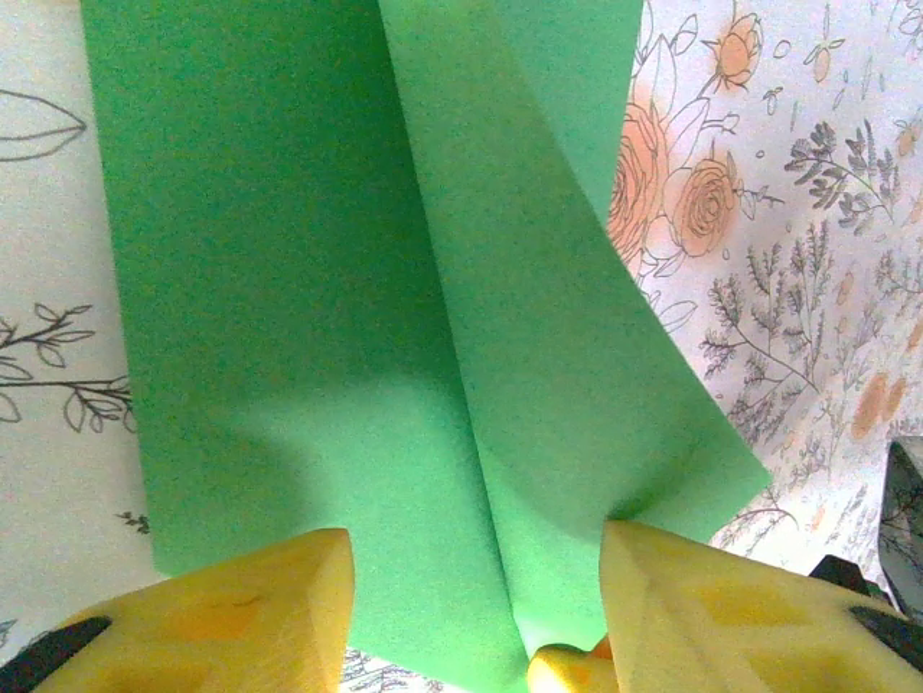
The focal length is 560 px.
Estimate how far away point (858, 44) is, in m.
0.179
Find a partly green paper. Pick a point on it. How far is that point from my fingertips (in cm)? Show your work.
Where the fingertips would meet: pixel (477, 553), depth ≈ 9.4 cm
Partly green paper: pixel (299, 396), depth ≈ 9.4 cm
Ahead = object depth − fingertip depth = 9.4 − 9.4 = 0.0 cm
Right of the fingertips ≈ -3.0 cm
Down from the fingertips ≈ -2.6 cm
Straight-line distance = √(ahead² + right² + down²) = √(0.0² + (-3.0)² + (-2.6)²) = 4.0 cm
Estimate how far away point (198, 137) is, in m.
0.076
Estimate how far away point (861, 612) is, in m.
0.062
